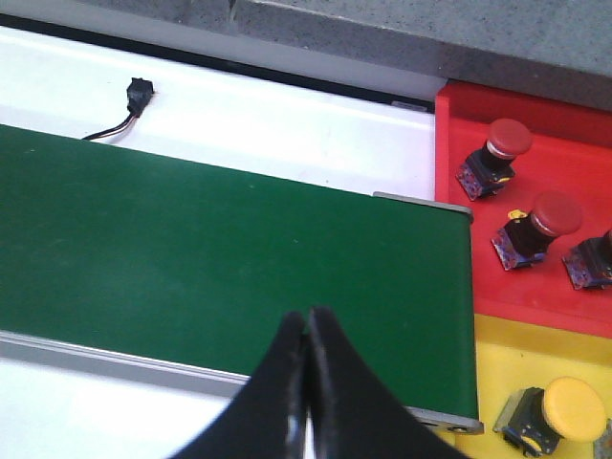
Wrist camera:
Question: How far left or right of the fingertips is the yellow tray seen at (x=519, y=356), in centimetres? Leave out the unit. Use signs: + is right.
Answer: +16.6

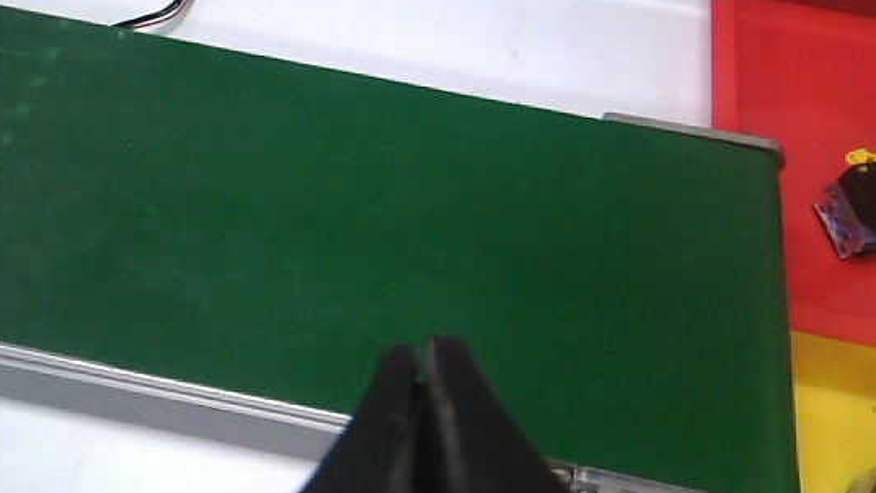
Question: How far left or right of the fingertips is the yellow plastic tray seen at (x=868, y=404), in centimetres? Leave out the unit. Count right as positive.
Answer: +19.6

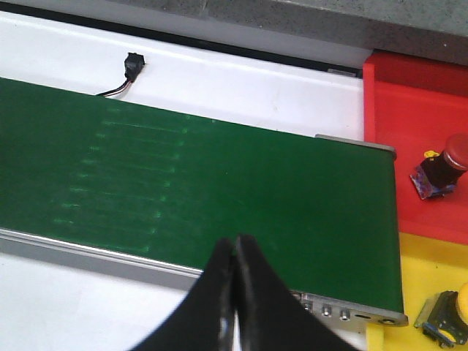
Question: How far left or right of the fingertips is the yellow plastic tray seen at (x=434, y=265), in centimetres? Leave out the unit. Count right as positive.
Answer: +19.6

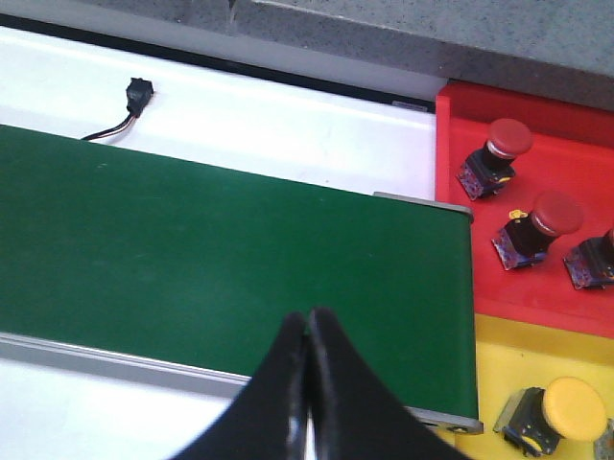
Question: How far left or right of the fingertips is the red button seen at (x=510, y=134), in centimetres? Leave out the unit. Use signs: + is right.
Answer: +16.6

